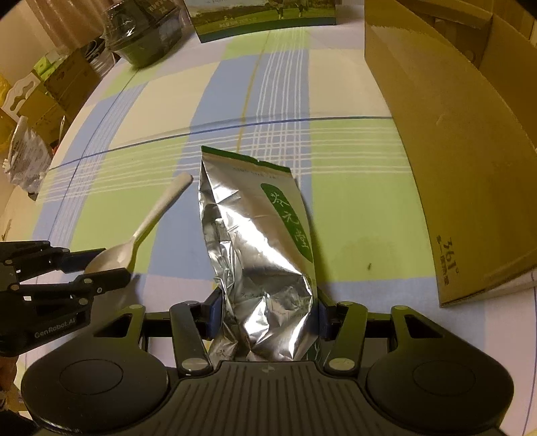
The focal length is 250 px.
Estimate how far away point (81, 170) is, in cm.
31.4
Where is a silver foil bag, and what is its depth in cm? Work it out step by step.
Location: (254, 220)
Edge pixels: (209, 256), (311, 249)
Size in the image = sqrt((311 - 209)^2 + (256 - 249)^2) = 102 px
Actual size: about 5.6 cm
Depth = focal length * actual size / size in the image = 250 * 5.6 / 102 = 13.7 cm
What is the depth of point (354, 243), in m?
0.19
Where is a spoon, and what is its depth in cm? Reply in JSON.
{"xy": [118, 256], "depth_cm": 21.3}
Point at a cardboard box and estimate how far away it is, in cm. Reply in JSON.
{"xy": [463, 121], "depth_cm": 9.9}
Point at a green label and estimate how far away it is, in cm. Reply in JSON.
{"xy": [277, 197], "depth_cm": 15.1}
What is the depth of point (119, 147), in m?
0.31
